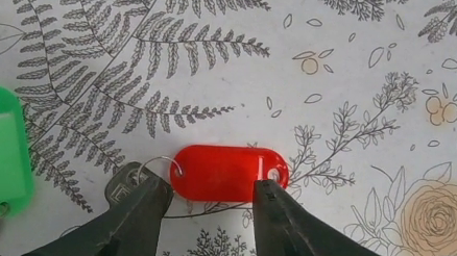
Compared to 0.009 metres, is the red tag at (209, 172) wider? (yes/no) yes
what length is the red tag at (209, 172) 0.048 metres
